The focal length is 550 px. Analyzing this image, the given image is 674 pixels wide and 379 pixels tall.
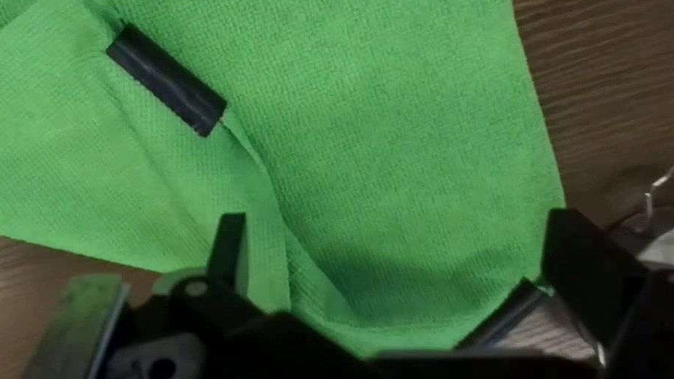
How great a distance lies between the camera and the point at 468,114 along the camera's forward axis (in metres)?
0.218

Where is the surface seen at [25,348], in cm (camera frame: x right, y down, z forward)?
(-14.9, 7.6, 25.7)

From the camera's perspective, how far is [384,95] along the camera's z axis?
0.705 ft

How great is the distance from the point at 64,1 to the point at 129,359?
0.148 metres

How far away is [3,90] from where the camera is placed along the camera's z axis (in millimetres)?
203

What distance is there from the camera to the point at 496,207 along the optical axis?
229 millimetres

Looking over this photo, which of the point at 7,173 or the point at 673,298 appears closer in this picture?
the point at 673,298

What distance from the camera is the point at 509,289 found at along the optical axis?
0.231 m

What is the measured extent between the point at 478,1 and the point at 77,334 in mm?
178

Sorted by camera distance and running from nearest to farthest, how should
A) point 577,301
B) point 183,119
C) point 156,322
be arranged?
point 156,322 < point 577,301 < point 183,119

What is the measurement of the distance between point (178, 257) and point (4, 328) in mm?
97

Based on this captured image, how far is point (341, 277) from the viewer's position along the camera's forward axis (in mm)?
238

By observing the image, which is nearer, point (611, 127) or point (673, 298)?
point (673, 298)

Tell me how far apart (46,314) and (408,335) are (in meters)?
0.167

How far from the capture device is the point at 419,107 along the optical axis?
21.7 cm

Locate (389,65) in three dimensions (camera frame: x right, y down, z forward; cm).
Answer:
(2.0, -4.8, 21.2)

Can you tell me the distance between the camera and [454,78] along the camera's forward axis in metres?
0.214

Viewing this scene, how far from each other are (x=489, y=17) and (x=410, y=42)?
0.031 meters

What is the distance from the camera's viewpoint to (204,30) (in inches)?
7.99

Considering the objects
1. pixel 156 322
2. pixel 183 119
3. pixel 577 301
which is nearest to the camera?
pixel 156 322

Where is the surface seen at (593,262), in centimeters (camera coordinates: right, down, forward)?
(6.3, 1.8, 13.9)

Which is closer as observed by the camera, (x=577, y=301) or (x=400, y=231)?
(x=577, y=301)

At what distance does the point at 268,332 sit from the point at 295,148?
0.133 metres
